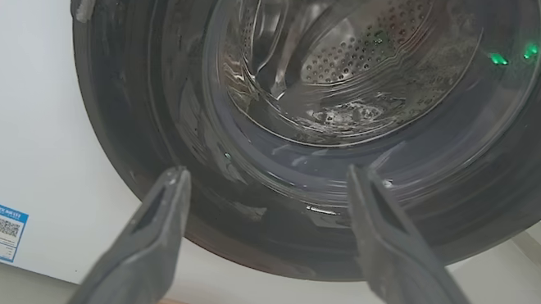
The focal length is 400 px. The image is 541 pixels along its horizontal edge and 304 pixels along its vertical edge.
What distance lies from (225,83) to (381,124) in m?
0.19

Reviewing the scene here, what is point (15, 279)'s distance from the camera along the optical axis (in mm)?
555

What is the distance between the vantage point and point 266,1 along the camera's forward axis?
35.8 centimetres

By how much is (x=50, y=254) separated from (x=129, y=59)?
33.2 cm

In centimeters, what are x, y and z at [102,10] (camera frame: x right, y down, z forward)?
(-12.6, -10.7, 30.2)

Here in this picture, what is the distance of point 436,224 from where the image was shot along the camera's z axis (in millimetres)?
456

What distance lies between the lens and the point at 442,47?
39.9cm

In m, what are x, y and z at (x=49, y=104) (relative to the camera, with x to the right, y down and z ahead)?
(-0.211, -0.045, 0.383)

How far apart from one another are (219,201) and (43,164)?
0.19m

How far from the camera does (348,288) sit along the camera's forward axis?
1.917 feet

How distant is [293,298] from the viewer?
60.0 cm

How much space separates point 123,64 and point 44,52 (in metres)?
0.08

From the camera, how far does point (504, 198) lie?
1.397 ft

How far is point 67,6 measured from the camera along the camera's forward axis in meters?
0.33

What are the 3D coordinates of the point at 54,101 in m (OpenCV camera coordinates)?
(-0.206, -0.048, 0.382)

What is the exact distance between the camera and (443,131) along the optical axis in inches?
17.31

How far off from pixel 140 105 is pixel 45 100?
10.2cm

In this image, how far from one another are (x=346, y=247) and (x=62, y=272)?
15.13 inches
